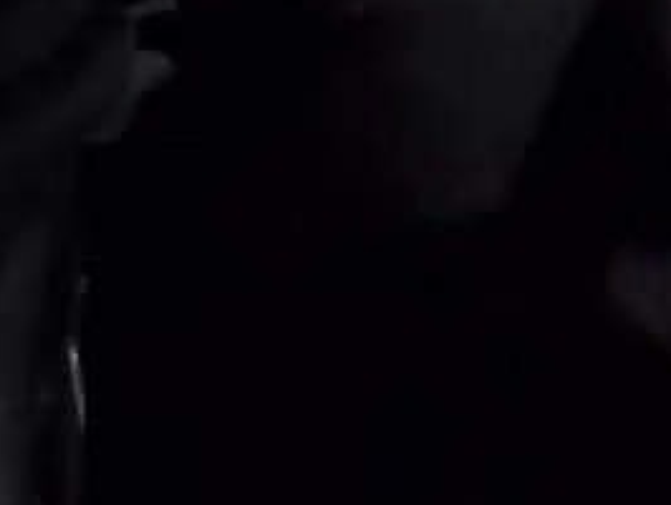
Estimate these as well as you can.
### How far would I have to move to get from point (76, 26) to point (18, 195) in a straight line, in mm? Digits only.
12

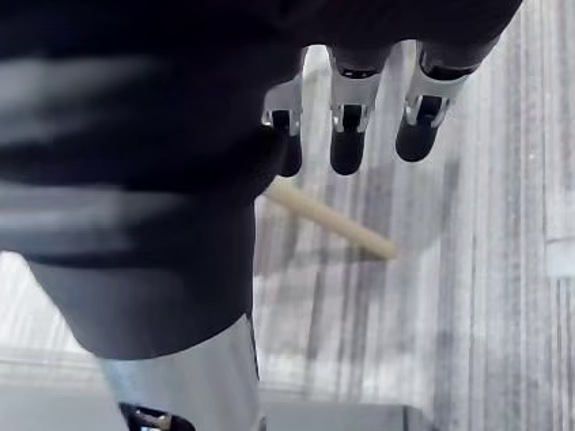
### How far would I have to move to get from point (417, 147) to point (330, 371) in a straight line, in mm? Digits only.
447

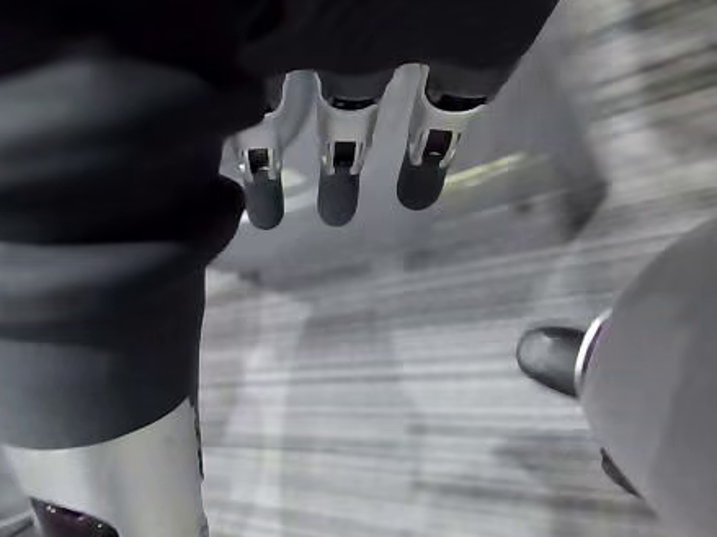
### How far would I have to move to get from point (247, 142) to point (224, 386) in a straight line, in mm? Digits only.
683

